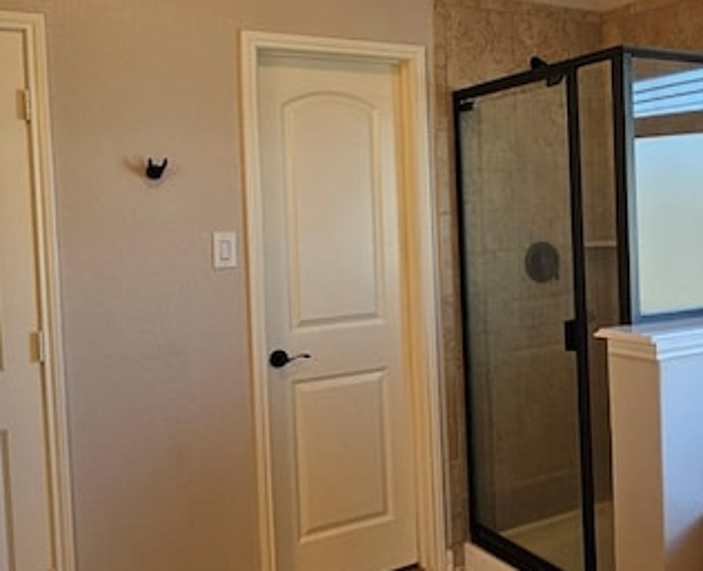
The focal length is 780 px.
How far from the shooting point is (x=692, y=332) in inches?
83.6

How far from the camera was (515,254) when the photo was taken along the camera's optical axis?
9.54 feet

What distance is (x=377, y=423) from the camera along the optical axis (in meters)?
3.13

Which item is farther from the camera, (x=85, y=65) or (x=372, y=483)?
(x=372, y=483)

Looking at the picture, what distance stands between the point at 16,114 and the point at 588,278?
1.85 meters

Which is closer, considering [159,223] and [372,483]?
[159,223]

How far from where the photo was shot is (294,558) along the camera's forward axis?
3.03m

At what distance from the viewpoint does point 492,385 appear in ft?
10.2

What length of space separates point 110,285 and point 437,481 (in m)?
1.45

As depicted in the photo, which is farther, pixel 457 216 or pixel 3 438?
pixel 457 216

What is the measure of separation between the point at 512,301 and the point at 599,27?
137 cm

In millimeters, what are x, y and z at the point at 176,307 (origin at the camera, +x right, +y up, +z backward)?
(-560, -64, -2685)

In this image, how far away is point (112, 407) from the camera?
263 centimetres

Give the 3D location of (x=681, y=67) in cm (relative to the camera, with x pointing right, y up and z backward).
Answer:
(107, 71, -236)

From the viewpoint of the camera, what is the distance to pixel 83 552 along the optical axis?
2642 millimetres

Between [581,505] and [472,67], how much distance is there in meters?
1.71

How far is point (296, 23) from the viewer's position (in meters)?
2.76

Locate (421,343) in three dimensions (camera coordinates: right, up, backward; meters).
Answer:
(0.28, -0.22, -3.06)

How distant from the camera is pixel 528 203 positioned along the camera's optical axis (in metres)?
2.81

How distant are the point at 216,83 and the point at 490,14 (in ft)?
3.83

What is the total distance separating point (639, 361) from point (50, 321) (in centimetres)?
177
